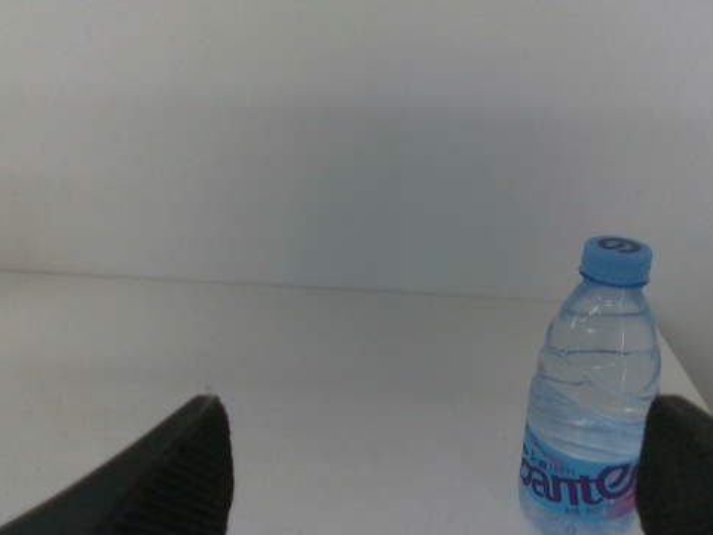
What is the depth value of point (x=306, y=390)? Tell me briefly. -> In camera coordinates, point (x=306, y=390) has a depth of 49.2 centimetres.
Checking: how far is point (x=34, y=109) from my camera right now? Tell me briefly. -> The distance from the camera to point (x=34, y=109) is 62.4 centimetres.
I'd like to know the distance between point (x=646, y=121) and point (x=471, y=112). Tell me briefly. -> Between point (x=646, y=121) and point (x=471, y=112), the distance is 15.0 centimetres.
At what distance from the camera does point (x=615, y=483) appear? Tell me briefly. -> Measured from the camera, point (x=615, y=483) is 33.2 centimetres away.
Say whether point (x=277, y=156) is located less than 33 centimetres from the camera that shot this. Write 1 for yes and 0 for no. -> 0
